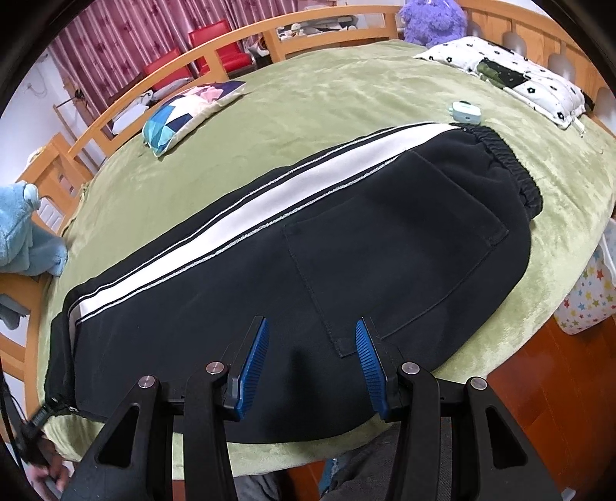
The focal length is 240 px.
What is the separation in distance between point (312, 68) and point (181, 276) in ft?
2.73

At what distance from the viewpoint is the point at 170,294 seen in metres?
0.23

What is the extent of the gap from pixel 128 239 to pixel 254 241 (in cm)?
33.1

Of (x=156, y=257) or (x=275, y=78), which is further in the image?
(x=275, y=78)

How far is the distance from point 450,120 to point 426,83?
236 millimetres

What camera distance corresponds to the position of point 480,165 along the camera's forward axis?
174 millimetres

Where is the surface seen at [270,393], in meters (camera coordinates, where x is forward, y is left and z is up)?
(0.160, 0.032, -0.100)

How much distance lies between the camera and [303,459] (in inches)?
6.04

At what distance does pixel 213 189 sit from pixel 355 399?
1.176 ft

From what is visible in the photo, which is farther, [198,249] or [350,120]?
[350,120]

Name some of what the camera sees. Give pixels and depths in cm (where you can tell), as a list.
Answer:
- purple plush toy (431, 19)
- blue blanket (22, 231)
- star-print bag (589, 292)
- green bed cover (327, 100): 45.1 cm
- small teal case (466, 111): 30.3 cm
- flowered pillow (512, 77)

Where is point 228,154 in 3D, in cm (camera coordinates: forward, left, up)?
(40.7, 16.2, 21.0)

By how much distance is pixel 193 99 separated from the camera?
1.712 ft

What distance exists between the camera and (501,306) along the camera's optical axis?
16.6cm

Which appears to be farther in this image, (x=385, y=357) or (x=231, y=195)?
(x=231, y=195)

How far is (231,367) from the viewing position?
0.08 metres

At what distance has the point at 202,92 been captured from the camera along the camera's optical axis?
53.6 cm

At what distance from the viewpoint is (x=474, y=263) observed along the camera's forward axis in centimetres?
15.5
